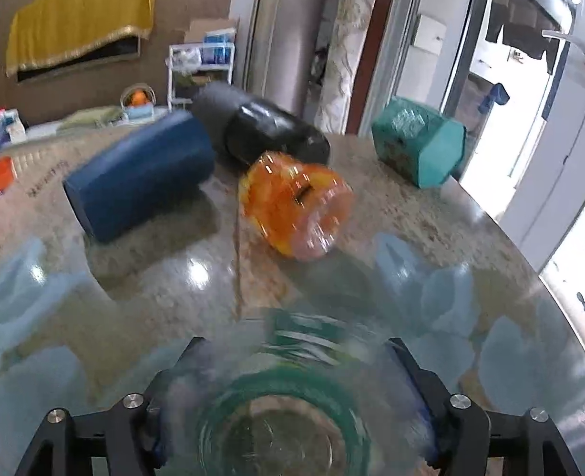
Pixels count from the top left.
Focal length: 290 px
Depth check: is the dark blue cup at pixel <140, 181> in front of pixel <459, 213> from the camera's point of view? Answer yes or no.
Yes
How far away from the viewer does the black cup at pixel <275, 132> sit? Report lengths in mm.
Roughly 238 mm from the viewpoint.
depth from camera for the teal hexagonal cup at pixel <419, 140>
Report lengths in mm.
299 mm.
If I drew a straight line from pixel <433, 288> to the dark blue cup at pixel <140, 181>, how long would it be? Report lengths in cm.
Straight line: 23.3 cm.
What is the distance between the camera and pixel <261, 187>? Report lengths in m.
I'd say 0.183 m.
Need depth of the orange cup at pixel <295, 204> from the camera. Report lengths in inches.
6.5 in.
